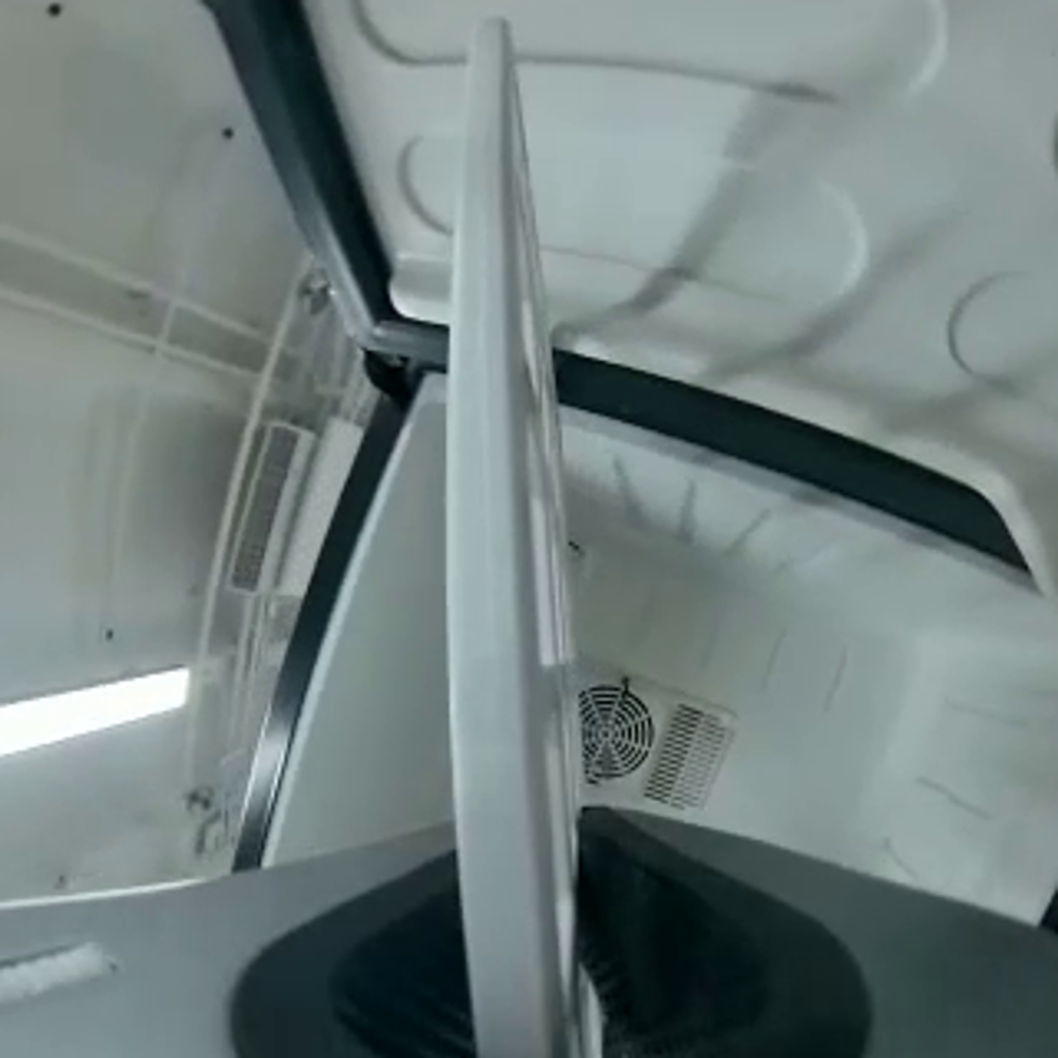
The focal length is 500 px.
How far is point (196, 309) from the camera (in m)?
1.830
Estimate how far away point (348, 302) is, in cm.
18.1
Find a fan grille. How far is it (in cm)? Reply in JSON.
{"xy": [613, 712], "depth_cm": 41.0}
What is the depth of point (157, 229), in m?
1.581
